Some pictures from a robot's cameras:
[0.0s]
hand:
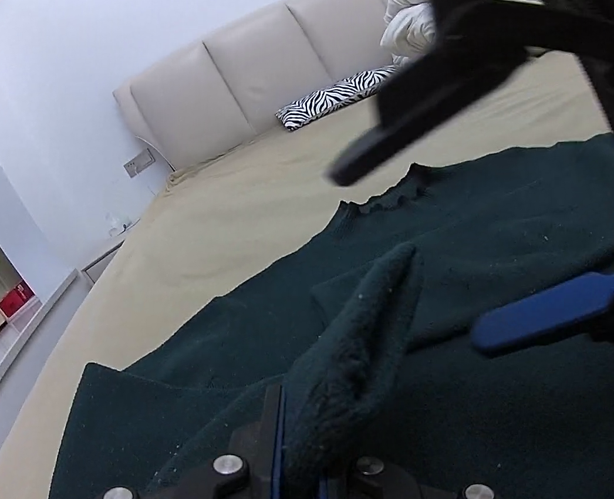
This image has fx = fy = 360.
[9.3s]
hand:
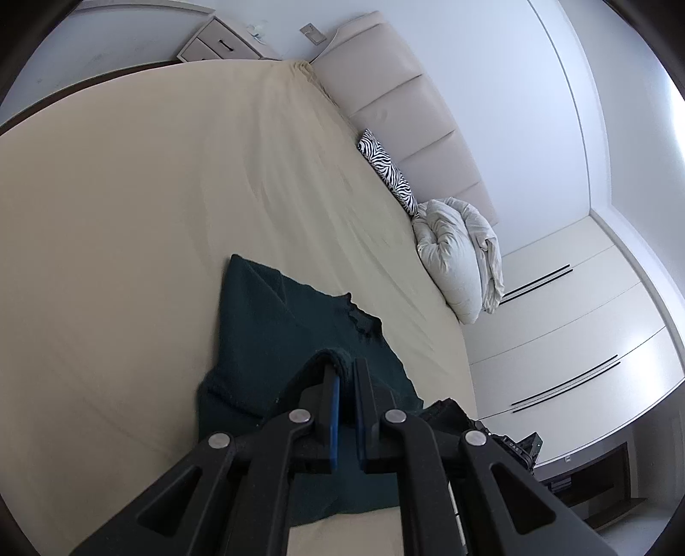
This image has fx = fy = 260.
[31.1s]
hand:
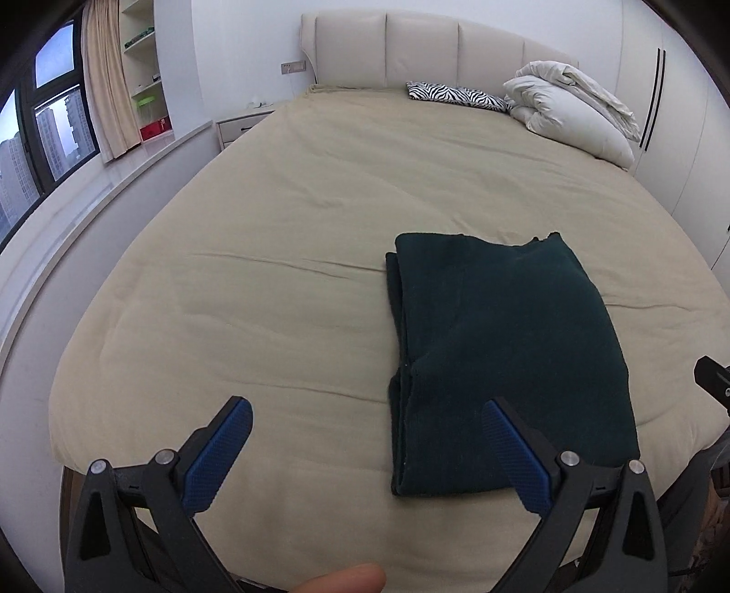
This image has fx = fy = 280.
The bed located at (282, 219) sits 0.33 m from the camera.
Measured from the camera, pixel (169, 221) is 0.34 m away.
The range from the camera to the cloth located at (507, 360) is 0.18 m.
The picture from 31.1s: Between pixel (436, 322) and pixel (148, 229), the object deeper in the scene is pixel (148, 229).
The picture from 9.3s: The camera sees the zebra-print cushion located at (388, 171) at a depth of 1.43 m.
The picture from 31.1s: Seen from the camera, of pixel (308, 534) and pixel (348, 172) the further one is pixel (348, 172).
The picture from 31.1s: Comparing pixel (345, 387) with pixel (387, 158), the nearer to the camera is pixel (345, 387).
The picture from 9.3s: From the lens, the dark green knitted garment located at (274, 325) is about 0.28 m away.
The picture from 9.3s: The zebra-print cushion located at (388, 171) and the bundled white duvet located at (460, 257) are 0.67 m apart.
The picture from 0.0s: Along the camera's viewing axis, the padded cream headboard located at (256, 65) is 1.72 m out.
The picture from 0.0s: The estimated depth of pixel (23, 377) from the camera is 1.16 m.
